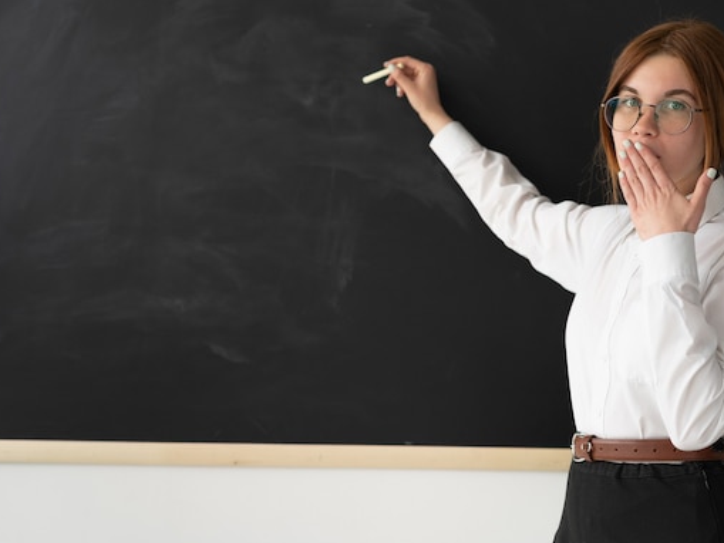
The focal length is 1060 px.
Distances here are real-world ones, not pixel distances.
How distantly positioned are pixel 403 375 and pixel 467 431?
20 cm

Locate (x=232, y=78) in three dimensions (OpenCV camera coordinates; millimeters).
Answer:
(-312, -465, 2560)

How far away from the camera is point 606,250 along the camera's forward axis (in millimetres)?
2140

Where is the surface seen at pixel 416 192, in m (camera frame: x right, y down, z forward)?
(0.13, -0.19, 2.52)

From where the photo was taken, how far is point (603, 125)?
218 centimetres

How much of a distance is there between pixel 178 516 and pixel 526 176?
3.83ft

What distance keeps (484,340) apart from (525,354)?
4.0 inches

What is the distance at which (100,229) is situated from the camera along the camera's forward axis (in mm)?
2588

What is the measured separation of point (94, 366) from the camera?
8.47 ft

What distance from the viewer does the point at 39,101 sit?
8.55 feet

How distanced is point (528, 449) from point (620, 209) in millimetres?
609

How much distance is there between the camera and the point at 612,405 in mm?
1925

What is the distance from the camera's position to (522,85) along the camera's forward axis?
2.49m

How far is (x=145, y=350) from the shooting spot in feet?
8.44

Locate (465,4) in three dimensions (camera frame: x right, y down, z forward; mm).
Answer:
(245, -629, 2506)

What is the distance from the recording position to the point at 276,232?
2551mm

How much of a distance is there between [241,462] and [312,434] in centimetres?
18

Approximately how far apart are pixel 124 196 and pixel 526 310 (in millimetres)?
1008

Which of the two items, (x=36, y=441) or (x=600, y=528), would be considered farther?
(x=36, y=441)

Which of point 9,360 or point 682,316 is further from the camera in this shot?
point 9,360

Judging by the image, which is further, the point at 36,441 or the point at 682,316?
the point at 36,441
